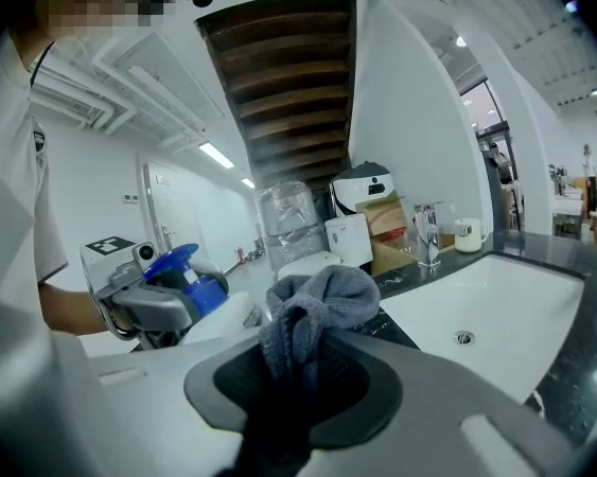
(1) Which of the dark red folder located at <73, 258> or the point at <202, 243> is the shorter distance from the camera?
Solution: No dark red folder in view, so I can't say.
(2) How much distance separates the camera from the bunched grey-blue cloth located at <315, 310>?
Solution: 0.08 metres
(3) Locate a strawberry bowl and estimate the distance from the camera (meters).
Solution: No strawberry bowl in view, so I can't say.
